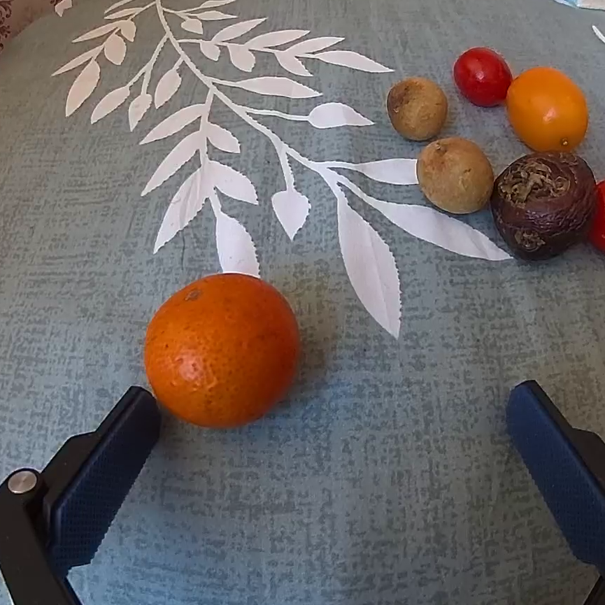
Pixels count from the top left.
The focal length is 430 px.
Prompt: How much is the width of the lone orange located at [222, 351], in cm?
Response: about 3.7 cm

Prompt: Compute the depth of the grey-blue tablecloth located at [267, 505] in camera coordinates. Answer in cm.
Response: about 9.5 cm

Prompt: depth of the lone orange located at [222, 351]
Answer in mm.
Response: about 87 mm

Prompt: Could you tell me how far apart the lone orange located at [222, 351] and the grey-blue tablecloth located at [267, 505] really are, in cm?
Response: about 4.3 cm

